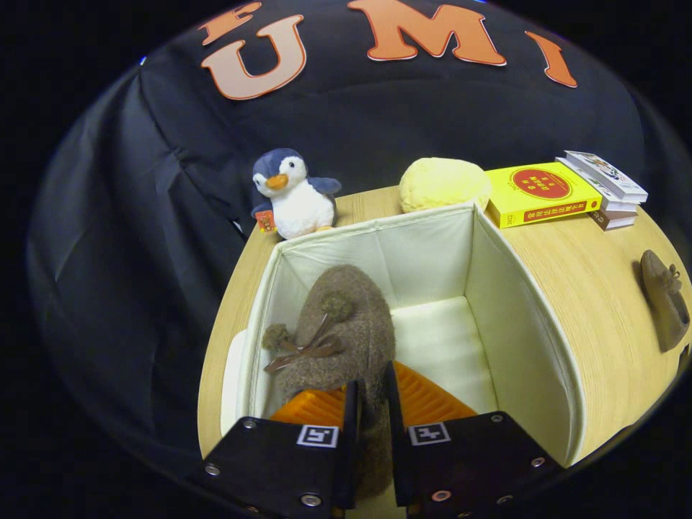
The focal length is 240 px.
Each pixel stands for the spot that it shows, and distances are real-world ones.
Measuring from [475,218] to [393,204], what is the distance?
33.3 cm

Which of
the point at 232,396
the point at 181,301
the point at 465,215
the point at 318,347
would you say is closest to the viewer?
the point at 318,347

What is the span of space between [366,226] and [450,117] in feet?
1.719

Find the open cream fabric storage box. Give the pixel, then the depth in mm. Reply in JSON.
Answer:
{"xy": [521, 316], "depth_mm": 128}

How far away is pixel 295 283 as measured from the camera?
0.239 metres

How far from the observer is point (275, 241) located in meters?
0.558

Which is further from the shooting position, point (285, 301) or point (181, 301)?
point (181, 301)

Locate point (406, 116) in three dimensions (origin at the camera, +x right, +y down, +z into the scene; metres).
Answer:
(0.142, -0.421, 0.483)

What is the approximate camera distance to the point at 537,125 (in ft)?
1.304

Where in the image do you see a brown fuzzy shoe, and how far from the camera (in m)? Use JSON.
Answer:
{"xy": [340, 328], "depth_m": 0.146}

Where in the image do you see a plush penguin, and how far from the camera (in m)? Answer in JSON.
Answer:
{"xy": [290, 194], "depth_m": 0.413}

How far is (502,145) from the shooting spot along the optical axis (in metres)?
0.482

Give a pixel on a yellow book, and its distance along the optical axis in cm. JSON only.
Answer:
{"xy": [540, 194], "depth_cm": 32.9}

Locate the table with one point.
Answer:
(592, 289)

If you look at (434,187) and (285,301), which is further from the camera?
(434,187)

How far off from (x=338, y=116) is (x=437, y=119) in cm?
25.5

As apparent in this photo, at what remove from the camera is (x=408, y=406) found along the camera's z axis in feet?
0.274

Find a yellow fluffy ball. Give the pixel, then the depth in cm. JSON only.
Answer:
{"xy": [442, 184], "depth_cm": 32.9}

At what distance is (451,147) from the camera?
52.7 cm

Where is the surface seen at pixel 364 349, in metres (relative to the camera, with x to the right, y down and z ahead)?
(0.010, 0.062, 0.131)

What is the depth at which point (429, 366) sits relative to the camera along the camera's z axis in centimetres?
22.5

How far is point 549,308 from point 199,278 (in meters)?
0.876

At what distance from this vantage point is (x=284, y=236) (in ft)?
1.536
